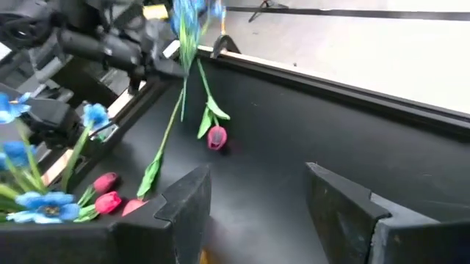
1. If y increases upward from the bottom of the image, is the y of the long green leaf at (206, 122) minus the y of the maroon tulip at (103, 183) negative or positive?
positive
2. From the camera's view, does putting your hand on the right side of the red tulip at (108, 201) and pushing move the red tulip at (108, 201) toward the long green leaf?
no
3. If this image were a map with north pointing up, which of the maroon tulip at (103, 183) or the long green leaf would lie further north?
the long green leaf
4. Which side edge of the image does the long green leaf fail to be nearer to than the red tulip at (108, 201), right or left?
left
